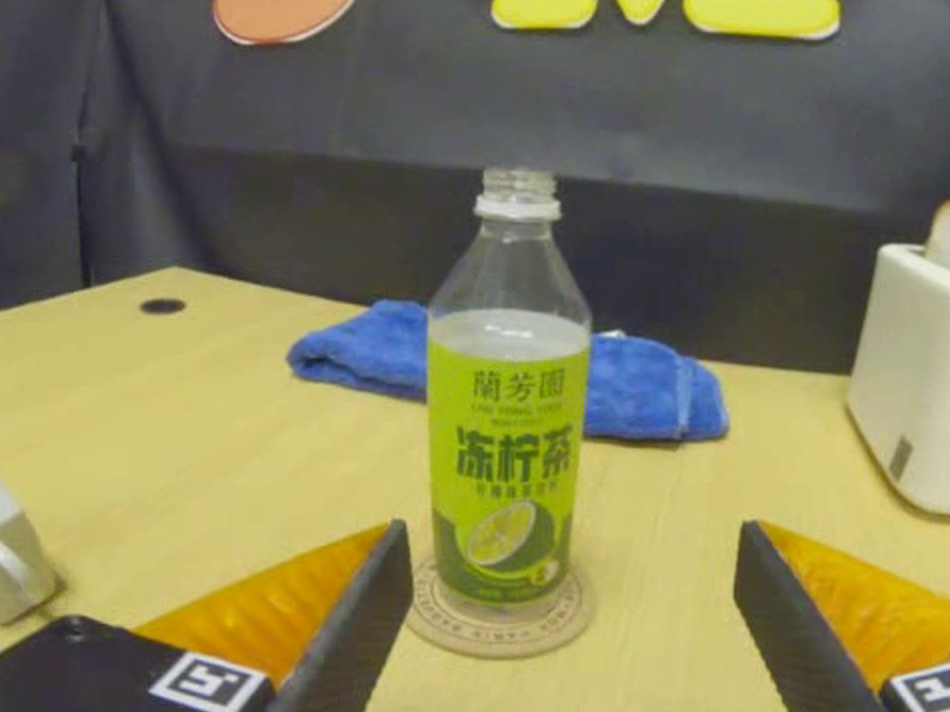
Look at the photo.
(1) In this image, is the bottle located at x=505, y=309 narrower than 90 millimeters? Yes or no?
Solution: yes
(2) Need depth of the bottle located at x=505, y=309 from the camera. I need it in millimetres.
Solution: around 202 millimeters
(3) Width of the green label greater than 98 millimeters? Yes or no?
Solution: no
